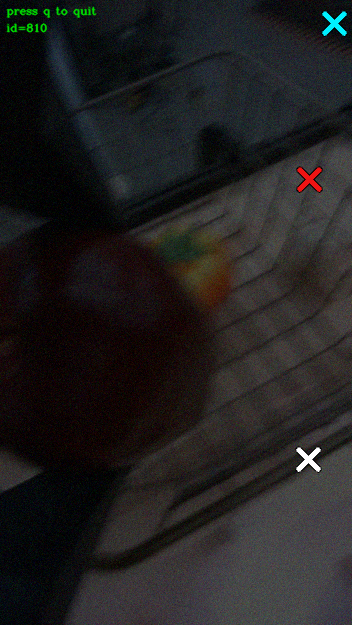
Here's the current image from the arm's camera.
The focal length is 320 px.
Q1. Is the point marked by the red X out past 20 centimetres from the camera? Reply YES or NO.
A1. YES

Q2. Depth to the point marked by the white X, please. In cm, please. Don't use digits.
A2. Ten centimetres

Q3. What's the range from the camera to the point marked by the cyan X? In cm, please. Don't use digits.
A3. Two hundred thirty-three centimetres

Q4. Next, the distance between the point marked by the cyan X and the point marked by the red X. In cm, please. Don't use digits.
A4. Three hundred two centimetres

